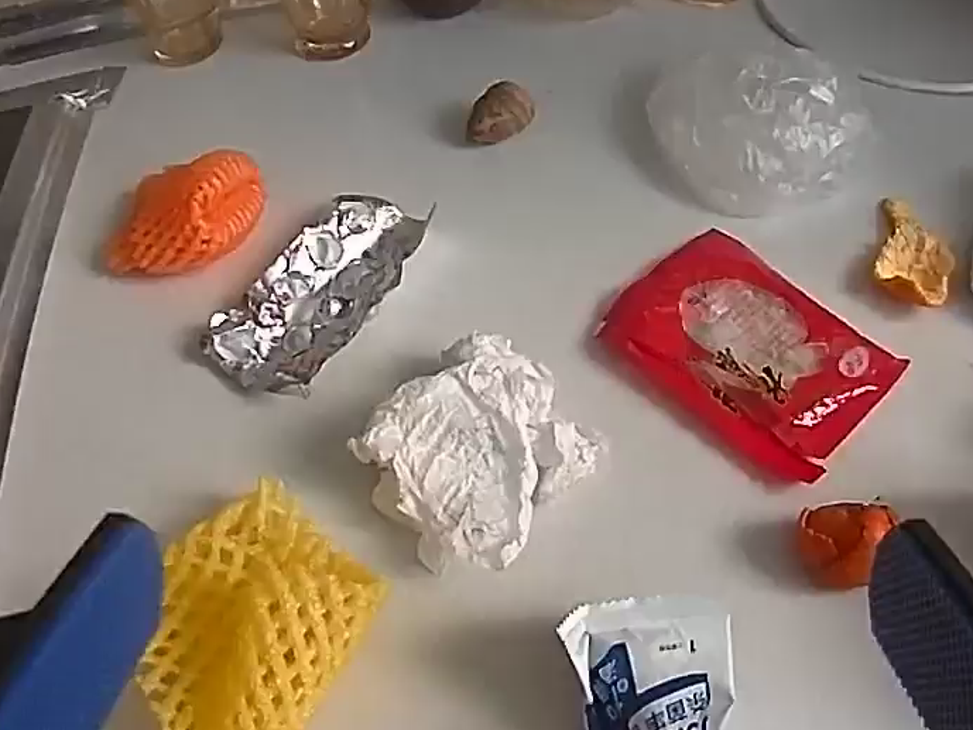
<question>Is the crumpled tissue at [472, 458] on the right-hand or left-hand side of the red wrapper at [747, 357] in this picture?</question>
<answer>Left.</answer>
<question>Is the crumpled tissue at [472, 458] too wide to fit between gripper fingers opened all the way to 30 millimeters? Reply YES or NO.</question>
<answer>YES.</answer>
